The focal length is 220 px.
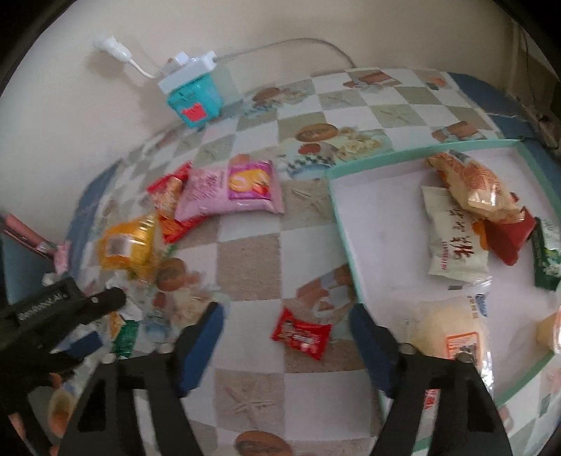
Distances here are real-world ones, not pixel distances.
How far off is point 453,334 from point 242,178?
203mm

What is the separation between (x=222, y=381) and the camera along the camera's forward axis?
0.504ft

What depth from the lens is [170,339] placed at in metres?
0.18

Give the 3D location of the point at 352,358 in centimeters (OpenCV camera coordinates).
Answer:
(5.0, 8.1, 13.7)

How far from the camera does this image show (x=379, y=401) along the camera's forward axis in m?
0.12

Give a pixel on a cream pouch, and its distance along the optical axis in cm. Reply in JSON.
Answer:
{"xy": [452, 242], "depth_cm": 12.5}

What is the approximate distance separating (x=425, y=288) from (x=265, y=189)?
6.33 inches

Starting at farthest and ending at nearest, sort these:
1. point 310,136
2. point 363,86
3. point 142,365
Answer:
point 363,86 > point 310,136 > point 142,365

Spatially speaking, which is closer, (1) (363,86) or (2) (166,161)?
(1) (363,86)

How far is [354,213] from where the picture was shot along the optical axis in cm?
17.7

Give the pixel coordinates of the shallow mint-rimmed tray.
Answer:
(342, 225)

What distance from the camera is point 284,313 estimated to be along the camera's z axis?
16.3cm

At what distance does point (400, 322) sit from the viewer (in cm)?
13.4

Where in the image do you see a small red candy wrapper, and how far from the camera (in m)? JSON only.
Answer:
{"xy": [302, 334], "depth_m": 0.148}

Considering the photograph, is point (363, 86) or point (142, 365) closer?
point (142, 365)

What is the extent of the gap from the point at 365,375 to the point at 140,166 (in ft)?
1.64

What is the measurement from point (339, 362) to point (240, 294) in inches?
3.94

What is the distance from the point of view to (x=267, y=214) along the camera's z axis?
20.7cm

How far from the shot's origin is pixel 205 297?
0.624 ft

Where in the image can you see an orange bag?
(473, 186)

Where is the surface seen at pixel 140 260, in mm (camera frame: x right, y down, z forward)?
(-146, 13, 184)
